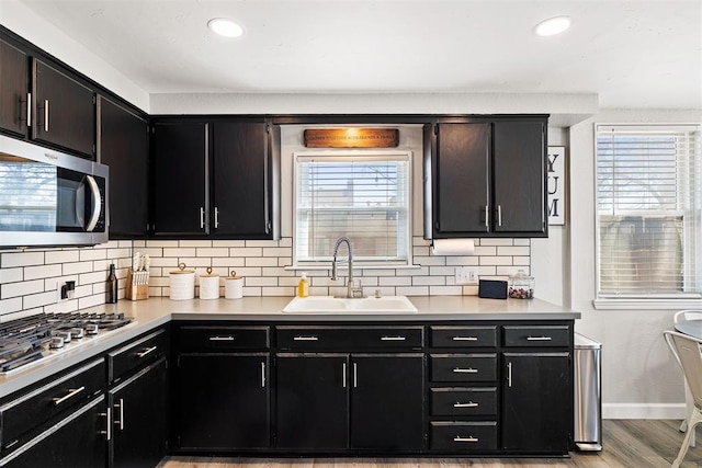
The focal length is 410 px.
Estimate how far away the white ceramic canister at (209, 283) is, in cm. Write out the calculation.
Opposite edges: (209, 266), (209, 300)
Real size ≈ 24.0 cm
Size in pixels = 300 − 266 = 34 px
Depth = focal length × real size ÷ size in pixels = 410 × 24.0 ÷ 34 = 289.4 cm
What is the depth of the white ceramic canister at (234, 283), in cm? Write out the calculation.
Opposite edges: (233, 270), (233, 299)
Real size ≈ 21.3 cm
Size in pixels = 299 − 270 = 29 px
Depth = focal length × real size ÷ size in pixels = 410 × 21.3 ÷ 29 = 301.1 cm
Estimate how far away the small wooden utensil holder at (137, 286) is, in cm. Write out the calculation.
Opposite edges: (137, 270), (137, 300)
Real size ≈ 21.2 cm
Size in pixels = 300 − 270 = 30 px
Depth = focal length × real size ÷ size in pixels = 410 × 21.2 ÷ 30 = 289.7 cm
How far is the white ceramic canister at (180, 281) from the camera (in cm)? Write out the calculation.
Opposite edges: (182, 262), (182, 300)
Real size ≈ 27.3 cm
Size in pixels = 300 − 262 = 38 px
Depth = focal length × real size ÷ size in pixels = 410 × 27.3 ÷ 38 = 294.6 cm
